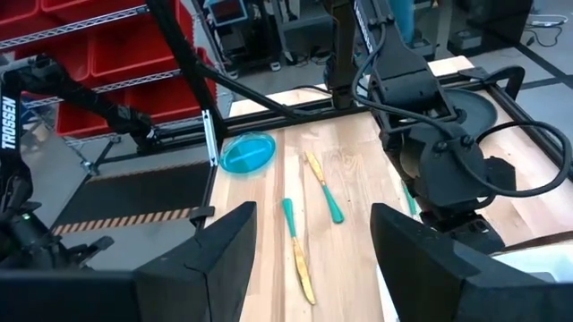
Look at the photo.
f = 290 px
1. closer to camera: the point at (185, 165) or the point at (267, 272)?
In this photo, of the point at (185, 165) and the point at (267, 272), the one closer to the camera is the point at (267, 272).
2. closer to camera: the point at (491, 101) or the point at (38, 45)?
In this photo, of the point at (491, 101) and the point at (38, 45), the one closer to the camera is the point at (491, 101).
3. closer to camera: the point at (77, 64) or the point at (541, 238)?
In this photo, of the point at (77, 64) and the point at (541, 238), the one closer to the camera is the point at (541, 238).
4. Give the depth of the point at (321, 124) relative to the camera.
The distance between the camera and the point at (321, 124) comes out to 81.7 cm.
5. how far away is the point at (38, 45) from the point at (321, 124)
The actual distance between the point at (321, 124) and the point at (38, 45) is close to 194.1 cm.
